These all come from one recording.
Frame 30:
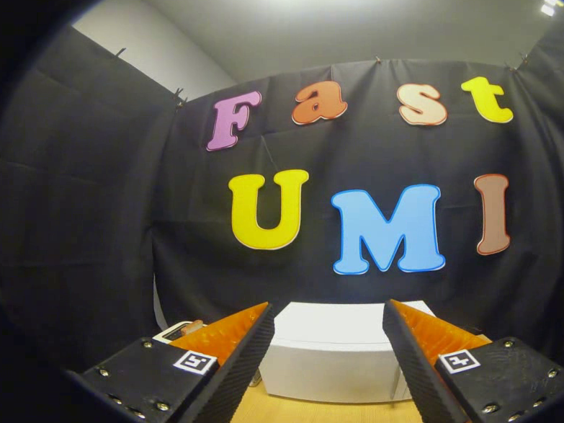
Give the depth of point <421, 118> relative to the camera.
66.1 cm.
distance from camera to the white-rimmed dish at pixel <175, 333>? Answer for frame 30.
57.4 cm.
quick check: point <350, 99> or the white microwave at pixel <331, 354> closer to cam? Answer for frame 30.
The white microwave at pixel <331, 354>.
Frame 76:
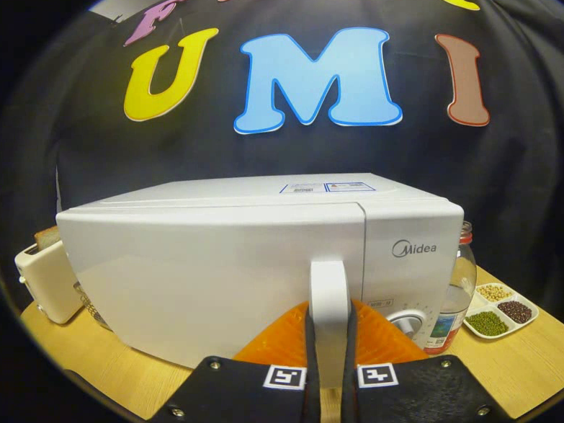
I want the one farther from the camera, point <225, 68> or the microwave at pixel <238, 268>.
Point <225, 68>.
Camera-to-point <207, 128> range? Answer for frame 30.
104.0 cm.
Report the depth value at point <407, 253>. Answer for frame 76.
13.0 cm.
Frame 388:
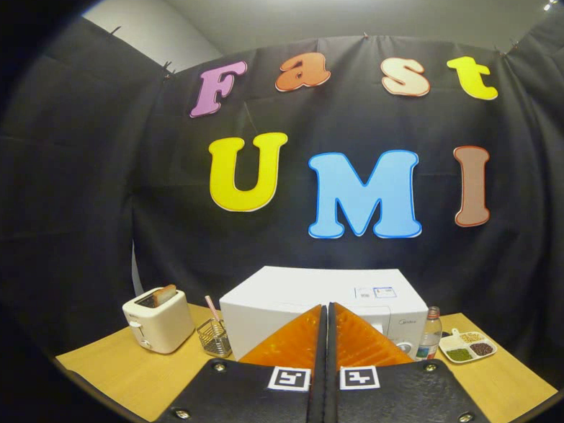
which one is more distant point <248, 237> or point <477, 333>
Point <248, 237>.
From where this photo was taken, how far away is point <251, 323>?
40.7 cm.
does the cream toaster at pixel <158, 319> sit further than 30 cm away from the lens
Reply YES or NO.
YES.
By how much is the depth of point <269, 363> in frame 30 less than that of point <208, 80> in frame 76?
7.6 cm.
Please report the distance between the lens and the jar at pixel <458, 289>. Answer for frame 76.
16.0 cm.
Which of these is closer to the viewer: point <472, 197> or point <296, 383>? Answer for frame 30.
Point <296, 383>.
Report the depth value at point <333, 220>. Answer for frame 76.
13.0 cm.
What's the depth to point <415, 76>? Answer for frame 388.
64.0 cm.
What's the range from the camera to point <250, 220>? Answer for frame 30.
83.4 cm.
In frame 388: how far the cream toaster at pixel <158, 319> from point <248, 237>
43.5 cm.
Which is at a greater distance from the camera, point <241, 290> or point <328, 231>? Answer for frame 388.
Point <328, 231>.
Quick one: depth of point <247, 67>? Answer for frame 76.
43.9 cm.
